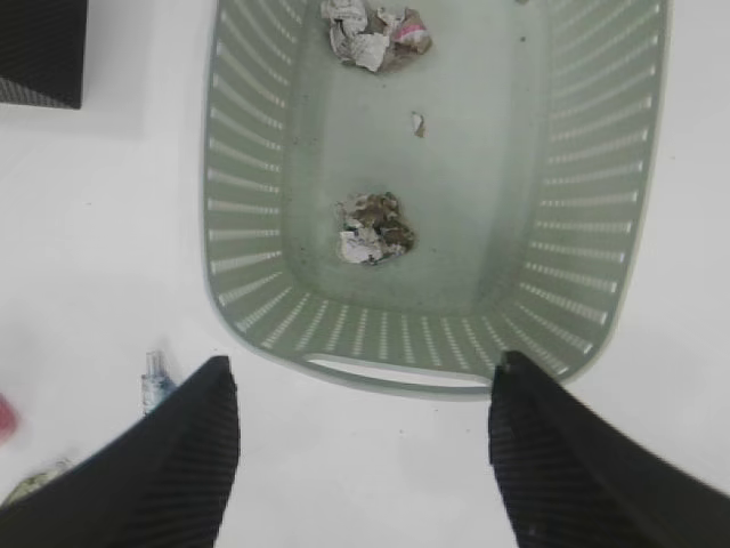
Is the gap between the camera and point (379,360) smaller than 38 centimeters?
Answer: Yep.
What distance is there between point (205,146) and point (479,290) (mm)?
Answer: 155
